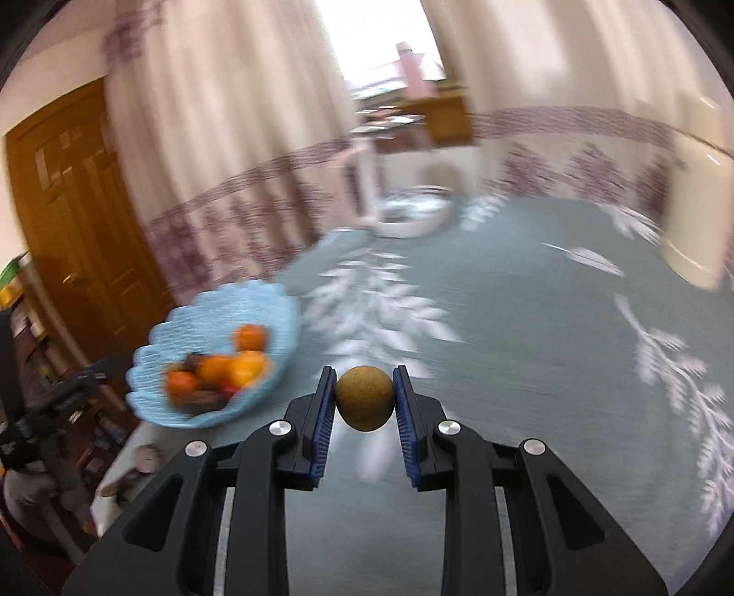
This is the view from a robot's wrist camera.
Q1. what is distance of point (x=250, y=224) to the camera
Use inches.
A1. 32.5

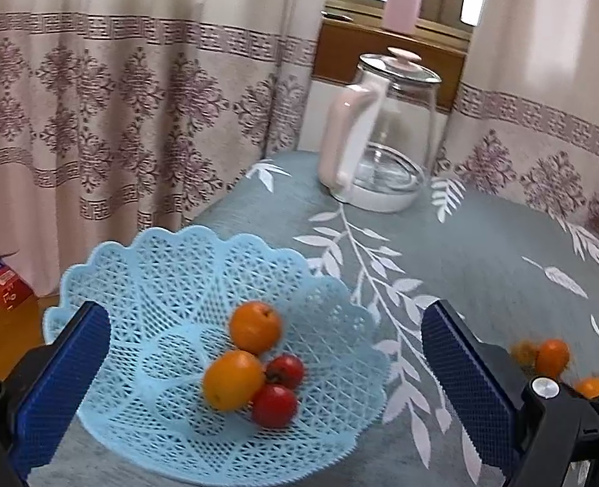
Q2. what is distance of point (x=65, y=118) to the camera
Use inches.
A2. 32.2

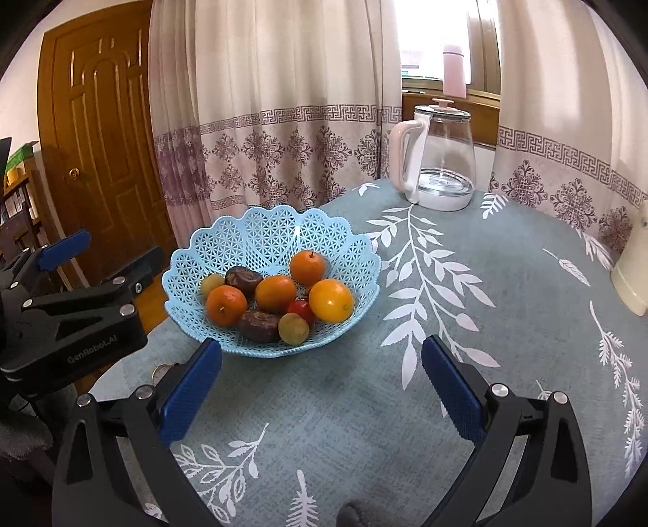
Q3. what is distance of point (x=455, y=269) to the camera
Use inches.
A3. 11.3

